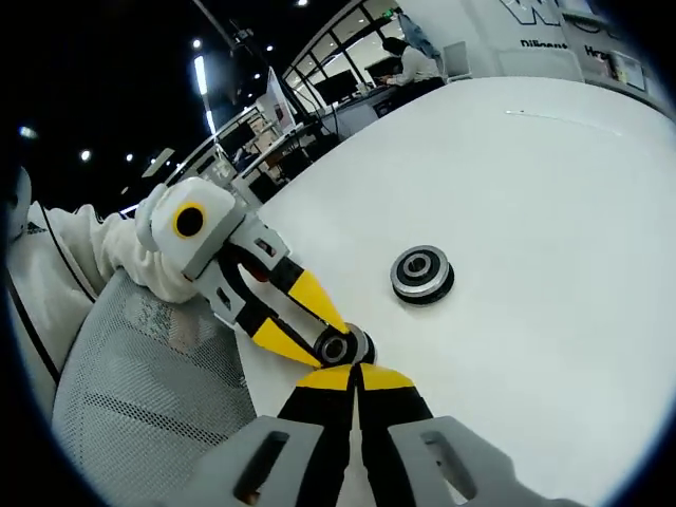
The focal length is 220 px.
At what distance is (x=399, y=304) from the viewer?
6.16 inches

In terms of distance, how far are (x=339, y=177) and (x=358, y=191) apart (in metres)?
0.101

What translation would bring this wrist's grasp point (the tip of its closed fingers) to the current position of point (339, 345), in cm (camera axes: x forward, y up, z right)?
(0.9, 0.7, -1.0)

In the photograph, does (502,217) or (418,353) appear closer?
(418,353)

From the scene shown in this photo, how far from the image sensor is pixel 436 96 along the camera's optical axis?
0.570m

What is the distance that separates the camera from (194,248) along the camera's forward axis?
147mm

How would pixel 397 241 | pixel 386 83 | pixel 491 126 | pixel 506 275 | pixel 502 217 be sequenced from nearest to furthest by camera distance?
pixel 506 275, pixel 502 217, pixel 397 241, pixel 491 126, pixel 386 83

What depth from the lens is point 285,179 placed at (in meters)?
3.834

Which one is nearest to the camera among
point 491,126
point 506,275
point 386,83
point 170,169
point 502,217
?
point 506,275

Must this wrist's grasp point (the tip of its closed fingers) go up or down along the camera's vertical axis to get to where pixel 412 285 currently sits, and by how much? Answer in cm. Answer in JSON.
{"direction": "up", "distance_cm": 4.5}

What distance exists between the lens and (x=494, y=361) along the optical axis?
0.311ft

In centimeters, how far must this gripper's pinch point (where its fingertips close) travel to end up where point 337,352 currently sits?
1.3

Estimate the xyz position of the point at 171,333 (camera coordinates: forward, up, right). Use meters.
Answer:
(0.198, -0.089, -0.214)

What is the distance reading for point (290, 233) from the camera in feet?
1.098

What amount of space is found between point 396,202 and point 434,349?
0.568ft

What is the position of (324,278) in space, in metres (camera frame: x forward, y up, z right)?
(0.221, -0.018, -0.023)

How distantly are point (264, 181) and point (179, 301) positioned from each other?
13.400 ft

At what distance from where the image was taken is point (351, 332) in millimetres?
139

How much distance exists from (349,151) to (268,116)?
17.776ft

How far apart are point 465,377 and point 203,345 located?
0.890 feet

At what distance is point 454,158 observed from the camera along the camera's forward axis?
0.815 feet

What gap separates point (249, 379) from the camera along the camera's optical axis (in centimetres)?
17.6

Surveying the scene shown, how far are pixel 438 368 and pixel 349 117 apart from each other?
2473 millimetres

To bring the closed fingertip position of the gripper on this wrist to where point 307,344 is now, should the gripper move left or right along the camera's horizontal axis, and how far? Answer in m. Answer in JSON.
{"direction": "left", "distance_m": 0.031}

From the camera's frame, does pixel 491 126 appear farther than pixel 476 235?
Yes

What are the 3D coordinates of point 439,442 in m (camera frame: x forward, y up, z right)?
(0.044, -0.052, 0.026)

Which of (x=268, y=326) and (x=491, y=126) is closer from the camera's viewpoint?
(x=268, y=326)
